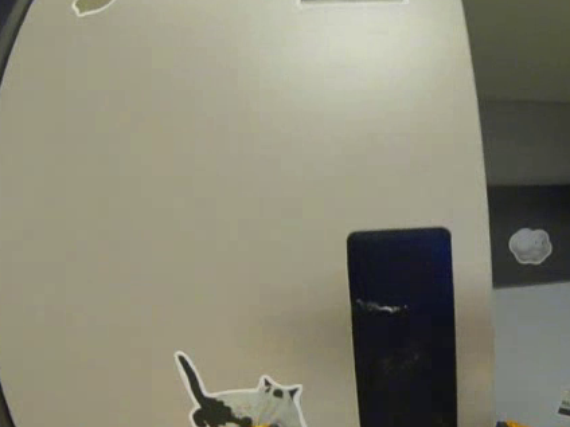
[INFO] the spot at pixel 291,172 depth from viewpoint: 153 millimetres
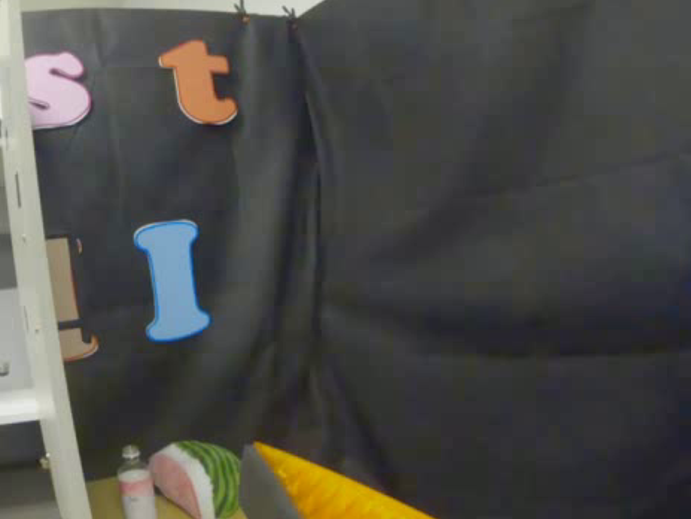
[INFO] the spot at pixel 368,143 depth from viewpoint: 1180 millimetres
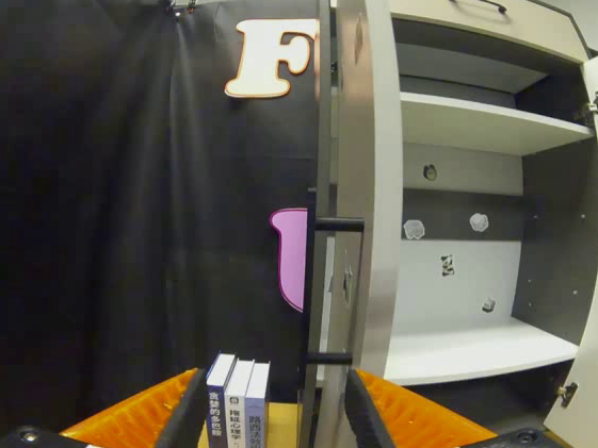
[INFO] the spot at pixel 410,443 depth from viewpoint: 74 millimetres
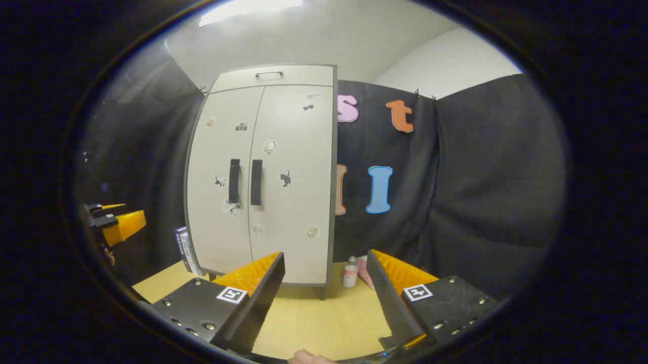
[INFO] the spot at pixel 240,116 depth from viewpoint: 490 millimetres
